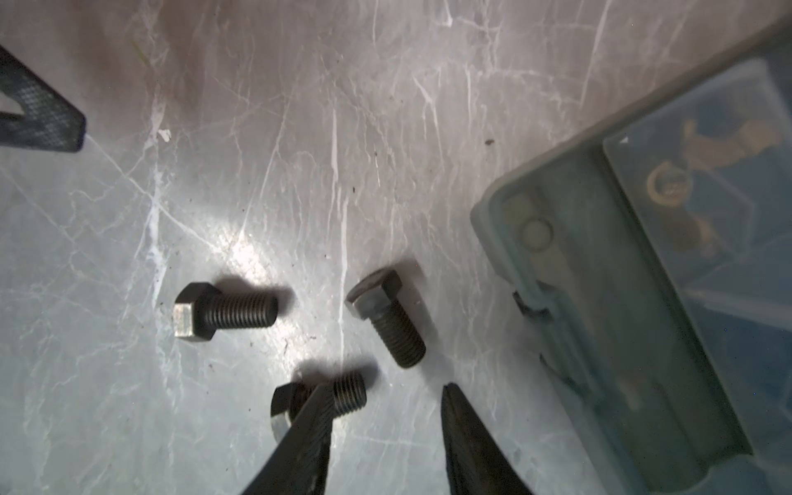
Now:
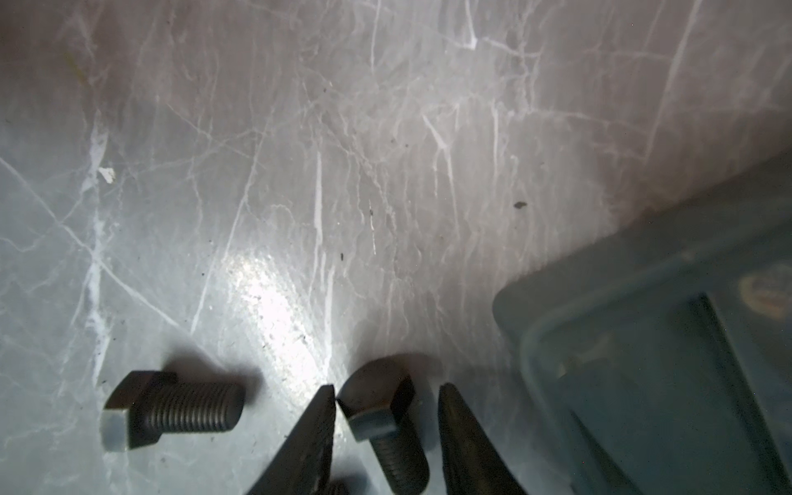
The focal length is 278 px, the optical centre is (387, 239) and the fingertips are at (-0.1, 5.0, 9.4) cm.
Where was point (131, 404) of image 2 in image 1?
[194, 301]
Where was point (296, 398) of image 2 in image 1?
[319, 305]
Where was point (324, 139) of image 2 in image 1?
[338, 99]
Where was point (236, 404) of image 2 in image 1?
[273, 308]
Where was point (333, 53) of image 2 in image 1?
[344, 33]
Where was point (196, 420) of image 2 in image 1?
[244, 317]
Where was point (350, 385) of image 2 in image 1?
[358, 285]
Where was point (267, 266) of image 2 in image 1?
[294, 200]
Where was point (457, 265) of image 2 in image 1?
[443, 191]
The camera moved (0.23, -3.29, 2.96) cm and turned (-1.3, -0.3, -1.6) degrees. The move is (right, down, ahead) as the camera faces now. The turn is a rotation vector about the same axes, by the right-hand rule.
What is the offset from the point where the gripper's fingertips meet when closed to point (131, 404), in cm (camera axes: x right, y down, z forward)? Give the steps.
Match in image 1: (194, 301)
Lens distortion: small
With the camera's turn undone = (194, 301) rotated by (1.3, 0.3, 1.6) degrees = (195, 289)
Shift in y = 289 − 404 = -115 px
Pixels from centre = 289 − 239 = 50 px
Depth = (focal length × move down − pixels from centre × move ahead) ÷ shift = (278 × (-3.29) − 50 × 2.96) ÷ (-115) = (-914.62 − 148) ÷ (-115) = -1062.62 ÷ (-115) = 9.2 cm
Right of the camera ≈ -8.5 cm
Down from the camera ≈ 5.1 cm
From the fingertips = (right, down, depth) − fingertips = (-8.5, 5.1, 9.2) − (-0.1, 5.0, 9.4) = (-8.4, 0.1, -0.2) cm
Is that point where the fingertips would close? no
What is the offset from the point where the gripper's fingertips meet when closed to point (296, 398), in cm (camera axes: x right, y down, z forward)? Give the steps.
Match in image 1: (319, 305)
Lens distortion: small
With the camera's turn undone = (319, 305) rotated by (1.3, 0.3, 1.6) degrees = (319, 296)
Shift in y = 296 − 398 = -102 px
Pixels from centre = 296 − 239 = 57 px
Depth = (focal length × move down − pixels from centre × move ahead) ÷ shift = (278 × (-3.29) − 57 × 2.96) ÷ (-102) = (-914.62 − 168.72) ÷ (-102) = -1083.34 ÷ (-102) = 10.6 cm
Right of the camera ≈ -3.5 cm
Down from the camera ≈ 5.7 cm
From the fingertips = (right, down, depth) − fingertips = (-3.5, 5.7, 10.6) − (-0.1, 5.0, 9.4) = (-3.4, 0.7, 1.2) cm
Is that point where the fingertips would close? maybe
